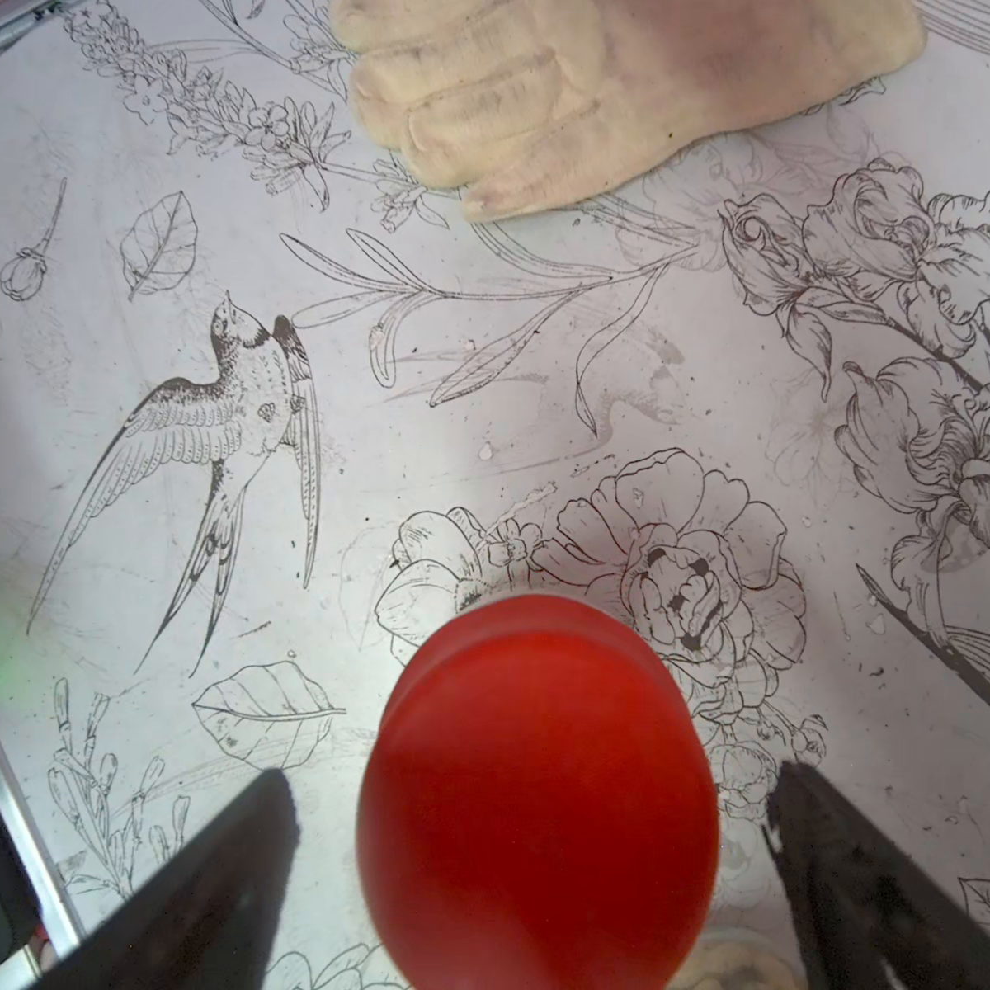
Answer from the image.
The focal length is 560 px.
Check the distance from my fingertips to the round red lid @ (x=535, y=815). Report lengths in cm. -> 0.2
